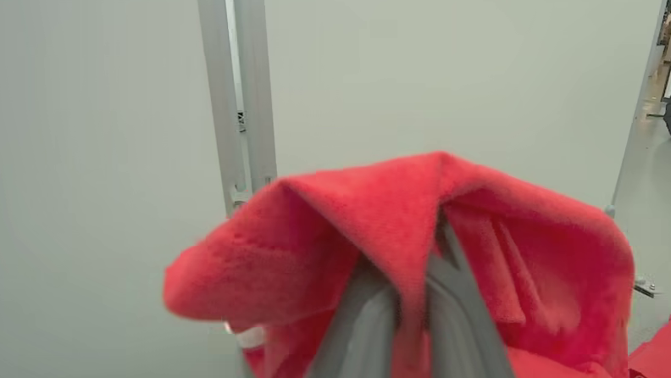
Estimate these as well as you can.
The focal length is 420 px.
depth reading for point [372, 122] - 66.4cm.
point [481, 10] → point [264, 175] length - 45.9cm.
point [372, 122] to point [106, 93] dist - 35.6cm.
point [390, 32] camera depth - 62.4cm.
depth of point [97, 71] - 49.3cm.
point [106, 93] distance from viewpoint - 50.3cm.
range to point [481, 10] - 68.0cm.
